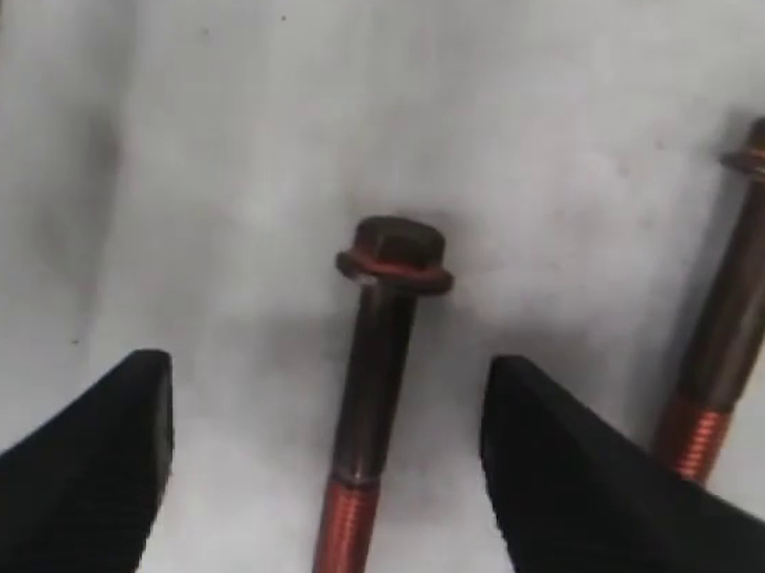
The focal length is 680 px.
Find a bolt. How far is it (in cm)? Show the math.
Position in the image: (381, 333)
Edges: (374, 525), (399, 218)
Span in pixels = sqrt((399 - 374)^2 + (525 - 218)^2) = 308 px
Real span ≈ 5.8 cm
Depth = focal length * real span / span in pixels = 680 * 5.8 / 308 = 12.8 cm
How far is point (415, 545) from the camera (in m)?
0.13
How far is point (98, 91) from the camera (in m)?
0.14
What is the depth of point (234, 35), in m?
0.13
